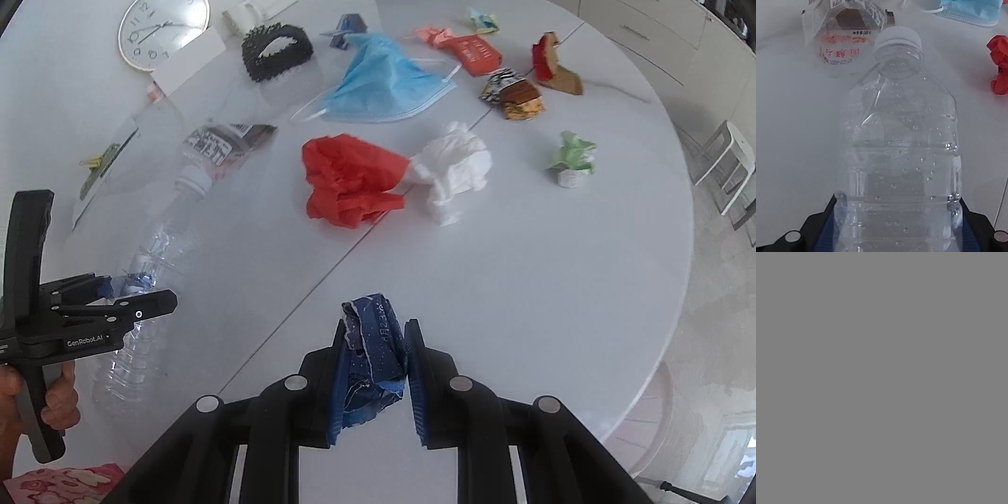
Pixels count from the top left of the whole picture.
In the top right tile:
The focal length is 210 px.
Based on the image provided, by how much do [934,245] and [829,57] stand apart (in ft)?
0.56

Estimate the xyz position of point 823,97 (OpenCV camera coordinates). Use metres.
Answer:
(-0.050, -0.025, 0.173)

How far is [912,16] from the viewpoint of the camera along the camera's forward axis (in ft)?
0.74

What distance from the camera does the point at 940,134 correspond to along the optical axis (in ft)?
0.30

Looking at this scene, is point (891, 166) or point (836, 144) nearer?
point (891, 166)

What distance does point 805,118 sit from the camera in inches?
6.46

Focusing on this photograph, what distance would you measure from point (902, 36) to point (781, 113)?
0.12 metres

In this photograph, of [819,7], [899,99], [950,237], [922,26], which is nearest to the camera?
[950,237]

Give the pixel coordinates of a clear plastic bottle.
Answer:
(899,163)

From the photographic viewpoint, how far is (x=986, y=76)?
0.667 feet

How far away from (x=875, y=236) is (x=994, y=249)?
0.166 ft

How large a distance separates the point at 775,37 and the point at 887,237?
8.82 inches

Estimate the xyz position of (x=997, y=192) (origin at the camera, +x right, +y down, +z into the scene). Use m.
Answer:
(0.102, 0.057, 0.157)

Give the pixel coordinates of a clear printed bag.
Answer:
(841,25)

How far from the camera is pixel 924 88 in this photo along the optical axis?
0.327 feet

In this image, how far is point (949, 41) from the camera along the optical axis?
0.22 m

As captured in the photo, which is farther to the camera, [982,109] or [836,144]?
[982,109]

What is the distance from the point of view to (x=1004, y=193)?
157 millimetres

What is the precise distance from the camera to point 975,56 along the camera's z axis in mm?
212
